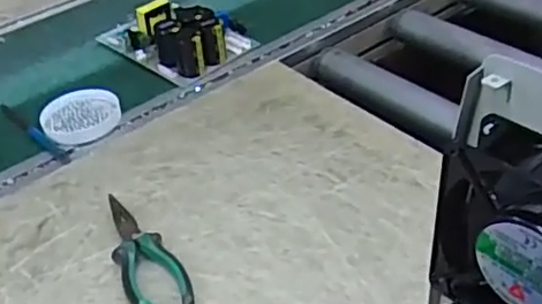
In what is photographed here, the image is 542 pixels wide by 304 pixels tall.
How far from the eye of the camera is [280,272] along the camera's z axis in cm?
58.0

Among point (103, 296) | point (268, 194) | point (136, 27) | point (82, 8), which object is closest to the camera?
point (103, 296)

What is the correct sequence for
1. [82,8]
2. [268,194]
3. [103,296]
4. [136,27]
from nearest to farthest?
1. [103,296]
2. [268,194]
3. [136,27]
4. [82,8]

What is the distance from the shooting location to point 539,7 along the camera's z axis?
0.94 meters

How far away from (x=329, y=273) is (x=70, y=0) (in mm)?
648

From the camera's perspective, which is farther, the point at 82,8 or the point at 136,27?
the point at 82,8

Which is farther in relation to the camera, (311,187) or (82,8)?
(82,8)

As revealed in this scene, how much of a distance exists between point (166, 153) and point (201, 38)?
0.548ft

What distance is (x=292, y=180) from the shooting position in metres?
0.67

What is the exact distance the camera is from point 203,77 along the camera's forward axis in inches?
32.25

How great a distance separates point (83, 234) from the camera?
628 millimetres

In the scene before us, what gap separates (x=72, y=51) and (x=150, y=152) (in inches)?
10.88

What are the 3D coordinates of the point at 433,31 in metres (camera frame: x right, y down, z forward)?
(0.220, -0.164, 0.911)

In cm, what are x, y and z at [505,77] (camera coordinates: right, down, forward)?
(12.9, -4.1, 36.9)

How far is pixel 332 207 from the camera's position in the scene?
0.63 m

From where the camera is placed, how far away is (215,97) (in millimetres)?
781

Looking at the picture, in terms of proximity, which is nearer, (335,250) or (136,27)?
(335,250)

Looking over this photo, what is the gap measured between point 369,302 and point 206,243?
0.15m

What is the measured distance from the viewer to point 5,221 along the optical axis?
65.0 centimetres

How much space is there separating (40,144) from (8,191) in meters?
0.07

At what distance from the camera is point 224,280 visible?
57.6 centimetres

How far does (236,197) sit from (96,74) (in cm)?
31.4

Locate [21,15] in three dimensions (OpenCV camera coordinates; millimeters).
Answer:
(-365, -200, 988)
